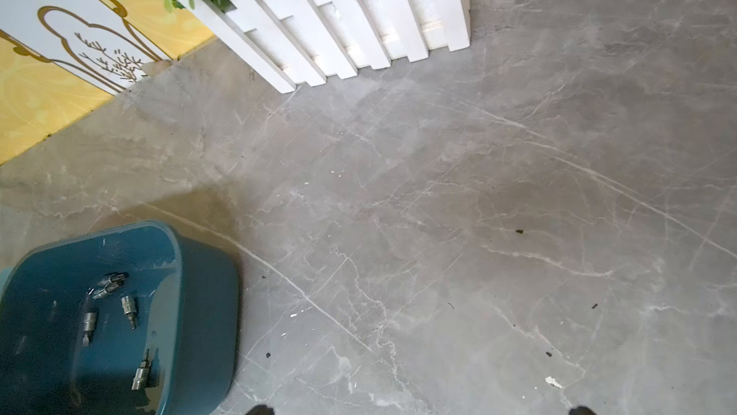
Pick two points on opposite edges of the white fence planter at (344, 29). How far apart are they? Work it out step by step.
Real size ≈ 21.4 cm
Endpoints: (210, 29), (469, 29)
Apparent size = 469 - 210 = 259 px
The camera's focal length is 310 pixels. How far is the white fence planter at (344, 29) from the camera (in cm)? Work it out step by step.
Depth = focal length * real size / apparent size = 310 * 21.4 / 259 = 25.6 cm
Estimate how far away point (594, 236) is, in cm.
21.1
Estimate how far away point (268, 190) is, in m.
0.312
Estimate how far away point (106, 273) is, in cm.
34.9
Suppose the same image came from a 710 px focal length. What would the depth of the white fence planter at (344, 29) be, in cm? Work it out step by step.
Depth = focal length * real size / apparent size = 710 * 21.4 / 259 = 58.7 cm
